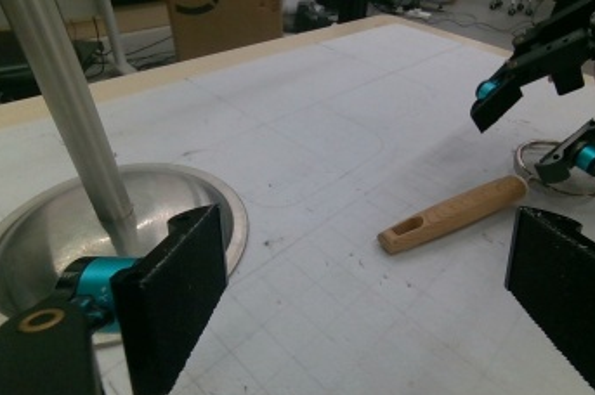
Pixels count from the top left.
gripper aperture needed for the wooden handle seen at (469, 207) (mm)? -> 21 mm.
